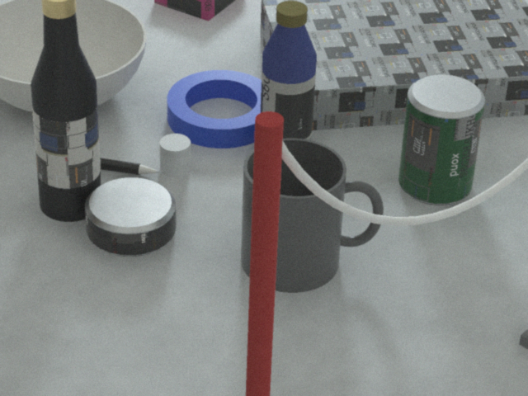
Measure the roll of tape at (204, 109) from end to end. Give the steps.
Actual span ≈ 9.6 cm
Edges: (167, 109), (260, 109)
Span in pixels = 260 − 167 = 93 px
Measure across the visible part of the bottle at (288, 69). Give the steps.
Actual span ≈ 5.2 cm
Edges: (261, 68), (315, 71)
Span in pixels = √((315 − 261)² + (71 − 68)²) = 54 px
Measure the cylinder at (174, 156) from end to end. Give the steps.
Actual span ≈ 4.3 cm
Edges: (174, 134), (174, 176)
Span in pixels = 176 − 134 = 42 px
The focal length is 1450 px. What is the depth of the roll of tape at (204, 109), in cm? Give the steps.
Distance = focal length × actual span ÷ span in pixels = 1450 × 9.6 ÷ 93 = 149.7 cm
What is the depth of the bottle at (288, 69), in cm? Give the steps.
Distance = focal length × actual span ÷ span in pixels = 1450 × 5.2 ÷ 54 = 139.6 cm
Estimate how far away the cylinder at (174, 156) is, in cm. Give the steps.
Distance = focal length × actual span ÷ span in pixels = 1450 × 4.3 ÷ 42 = 148.5 cm
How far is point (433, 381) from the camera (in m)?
1.23
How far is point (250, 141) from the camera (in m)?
1.50
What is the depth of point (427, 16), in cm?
162.7
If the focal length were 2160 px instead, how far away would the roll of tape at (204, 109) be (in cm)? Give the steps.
Distance = focal length × actual span ÷ span in pixels = 2160 × 9.6 ÷ 93 = 223.0 cm
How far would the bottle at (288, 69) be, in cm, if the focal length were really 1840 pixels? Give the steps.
Distance = focal length × actual span ÷ span in pixels = 1840 × 5.2 ÷ 54 = 177.2 cm
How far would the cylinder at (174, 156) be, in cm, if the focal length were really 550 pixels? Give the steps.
Distance = focal length × actual span ÷ span in pixels = 550 × 4.3 ÷ 42 = 56.3 cm
